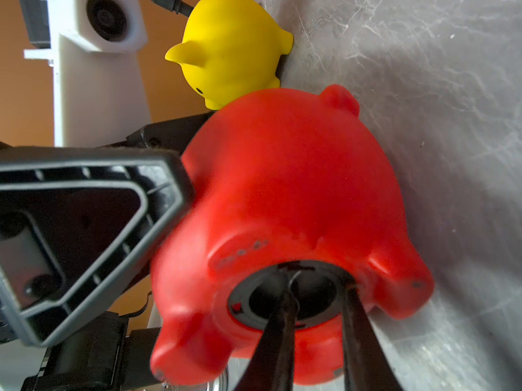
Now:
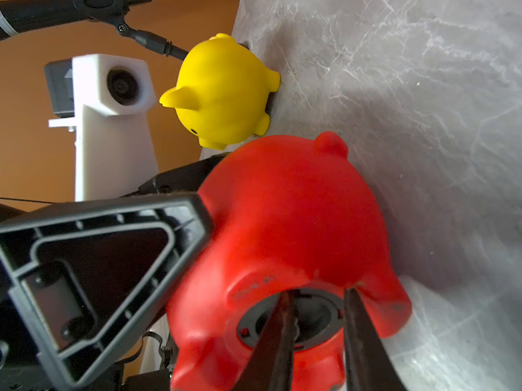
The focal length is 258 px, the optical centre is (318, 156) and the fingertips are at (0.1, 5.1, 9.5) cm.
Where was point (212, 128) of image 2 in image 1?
[218, 86]
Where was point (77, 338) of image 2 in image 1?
[42, 297]
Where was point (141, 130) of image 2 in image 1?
[130, 73]
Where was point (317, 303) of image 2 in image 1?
[320, 276]
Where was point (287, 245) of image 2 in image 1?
[283, 208]
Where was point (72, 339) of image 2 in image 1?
[36, 297]
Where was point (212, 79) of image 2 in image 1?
[218, 30]
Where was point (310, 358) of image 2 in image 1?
[312, 338]
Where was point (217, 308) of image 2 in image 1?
[202, 279]
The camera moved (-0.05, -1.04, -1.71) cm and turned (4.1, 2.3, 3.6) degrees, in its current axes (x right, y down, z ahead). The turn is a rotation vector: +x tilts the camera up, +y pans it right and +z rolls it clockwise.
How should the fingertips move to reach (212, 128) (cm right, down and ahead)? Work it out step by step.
Match in image 1: (218, 86)
Lens distortion: small, but non-square pixels can throw off triangulation
Estimated depth ≈ 27.5 cm
Right of the camera ≈ -11.3 cm
Down from the camera ≈ -2.8 cm
Offset = (right, down, depth) - fingertips = (-11.3, -2.8, 27.5) - (0.1, 5.1, 9.5) = (-11.4, -7.9, 18.0) cm
Between the fingers? no
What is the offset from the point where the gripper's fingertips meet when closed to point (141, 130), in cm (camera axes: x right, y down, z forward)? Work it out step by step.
Match in image 1: (130, 73)
Lens distortion: small, but non-square pixels can throw off triangulation
Estimated depth ≈ 17.0 cm
Right of the camera = (x - centre x) · depth / focal length = (141 - 318) · 17.0 / 258 = -11.7 cm
Down from the camera = (y - centre y) · depth / focal length = (130 - 156) · 17.0 / 258 = -1.7 cm
Offset = (right, down, depth) - fingertips = (-11.7, -1.7, 17.0) - (0.1, 5.1, 9.5) = (-11.8, -6.8, 7.5) cm
Between the fingers? no
